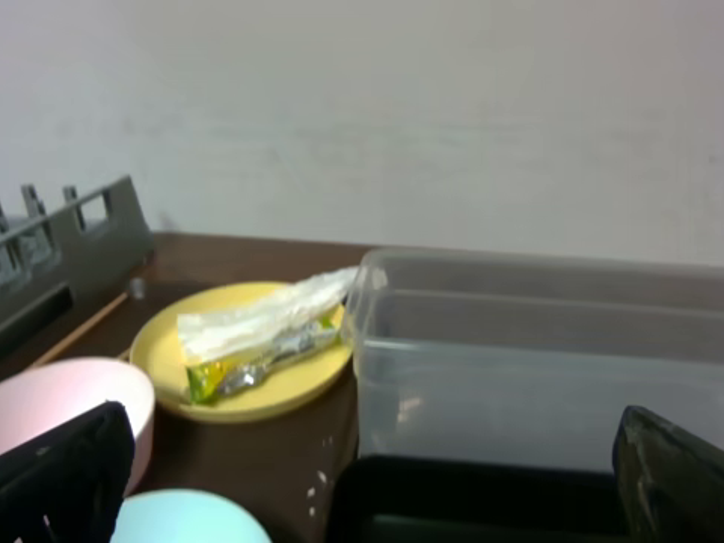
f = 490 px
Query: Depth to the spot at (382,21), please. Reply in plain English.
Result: The estimated depth of the spot at (382,21) from the camera is 52.9 centimetres.
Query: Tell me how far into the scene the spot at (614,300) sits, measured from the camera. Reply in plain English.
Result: The distance from the camera to the spot at (614,300) comes out to 37.8 centimetres.
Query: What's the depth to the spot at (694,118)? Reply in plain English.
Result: Seen from the camera, the spot at (694,118) lies at a depth of 51.9 centimetres.
